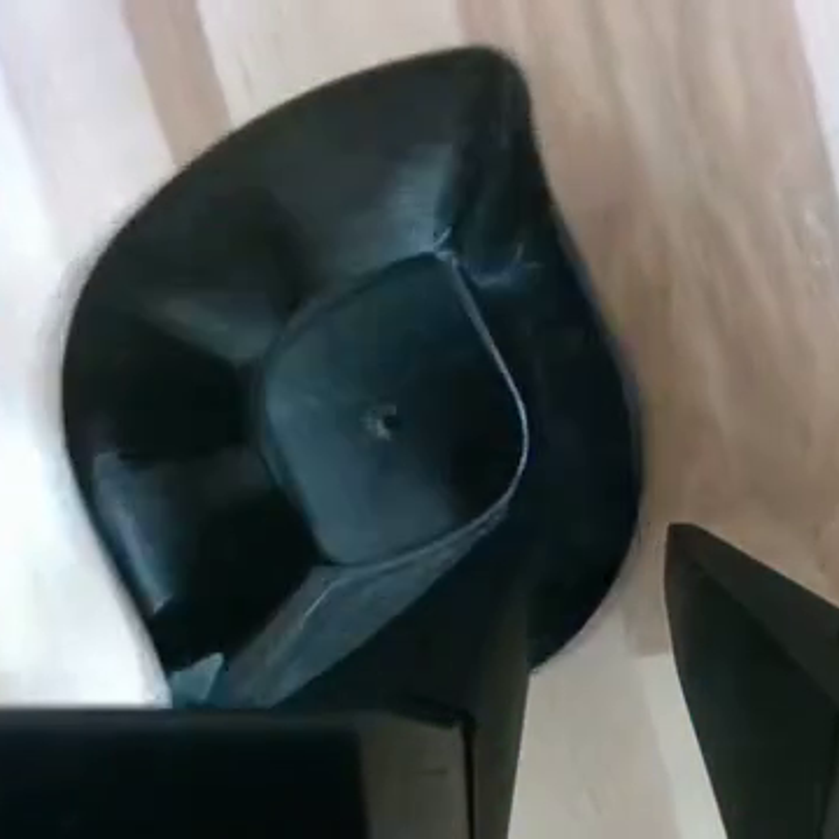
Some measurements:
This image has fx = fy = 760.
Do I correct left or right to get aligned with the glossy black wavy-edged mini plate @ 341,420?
left
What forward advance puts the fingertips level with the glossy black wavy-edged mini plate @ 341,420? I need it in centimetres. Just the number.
1.7
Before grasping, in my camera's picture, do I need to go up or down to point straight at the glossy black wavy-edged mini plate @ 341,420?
up
